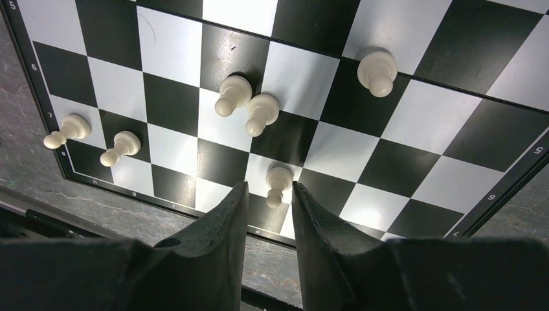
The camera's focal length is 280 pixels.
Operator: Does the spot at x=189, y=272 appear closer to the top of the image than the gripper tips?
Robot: No.
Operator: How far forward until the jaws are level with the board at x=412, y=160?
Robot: About 0.7 cm.
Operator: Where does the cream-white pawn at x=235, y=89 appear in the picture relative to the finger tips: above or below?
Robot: Above.
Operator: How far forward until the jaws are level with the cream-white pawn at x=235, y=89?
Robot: About 2.6 cm.
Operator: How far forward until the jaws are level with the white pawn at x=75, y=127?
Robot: About 4.0 cm.
